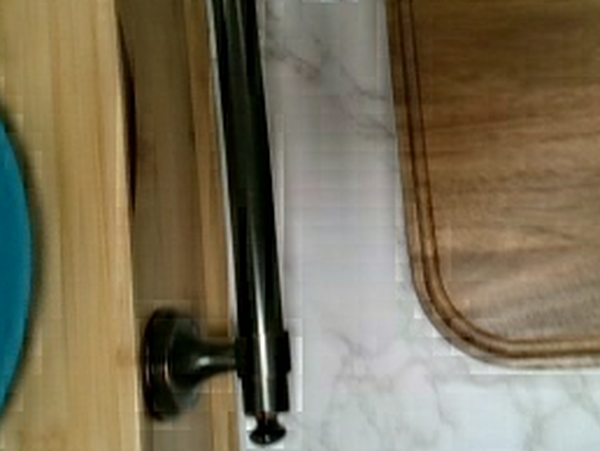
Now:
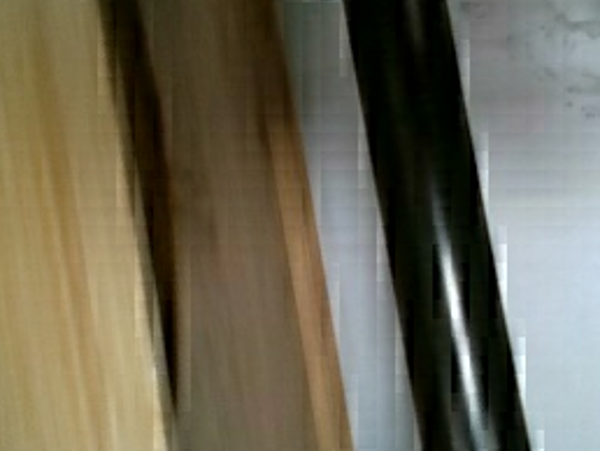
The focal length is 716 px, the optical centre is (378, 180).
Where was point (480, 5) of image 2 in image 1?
[317, 78]
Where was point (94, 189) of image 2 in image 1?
[110, 137]
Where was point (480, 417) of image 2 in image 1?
[256, 246]
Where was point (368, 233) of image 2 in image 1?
hidden
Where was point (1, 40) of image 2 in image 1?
[82, 84]
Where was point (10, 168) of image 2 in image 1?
[82, 128]
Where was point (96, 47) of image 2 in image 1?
[116, 89]
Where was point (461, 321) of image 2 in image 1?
[252, 208]
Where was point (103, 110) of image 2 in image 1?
[116, 110]
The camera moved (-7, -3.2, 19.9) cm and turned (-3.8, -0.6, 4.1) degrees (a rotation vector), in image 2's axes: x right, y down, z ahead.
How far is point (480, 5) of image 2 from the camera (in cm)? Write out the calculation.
In image 1: (317, 78)
Lens distortion: small
Without the rotation = (317, 78) rotated by (3.8, 0.6, -4.1) degrees = (315, 34)
Parallax in x = 315 − 480 = -165 px
Pixels from centre = 315 − 378 = -63 px
Depth = (focal length × move right − pixels from centre × move ahead) / parallax = (716 × (-7) − (-63) × 19.9) / (-165) = (-5012 − (-1253.7)) / (-165) = -3758.3 / (-165) = 22.8 cm
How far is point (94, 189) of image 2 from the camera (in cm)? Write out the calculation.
In image 1: (110, 137)
Lens distortion: small
Without the rotation = (110, 137) rotated by (3.8, 0.6, -4.1) degrees = (113, 108)
Parallax in y = 108 − 189 = -81 px
Pixels from centre = 108 − 180 = -72 px
Depth = (focal length × move down − pixels from centre × move ahead) / parallax = (716 × (-3.2) − (-72) × 19.9) / (-81) = (-2291.2 − (-1432.8)) / (-81) = -858.4 / (-81) = 10.6 cm
